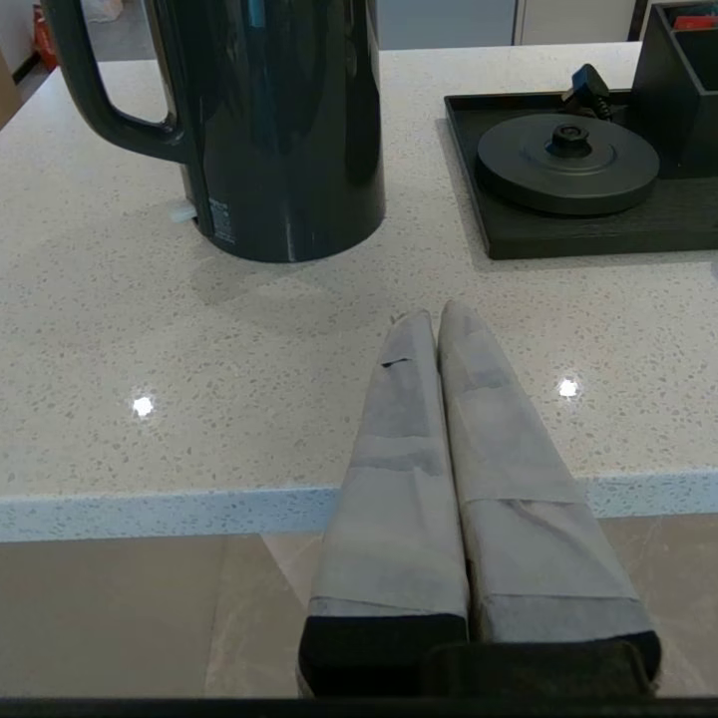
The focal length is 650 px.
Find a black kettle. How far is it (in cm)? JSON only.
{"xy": [266, 131], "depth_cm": 39.0}
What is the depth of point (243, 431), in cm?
34.4
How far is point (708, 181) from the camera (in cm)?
51.1
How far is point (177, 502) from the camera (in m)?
0.321
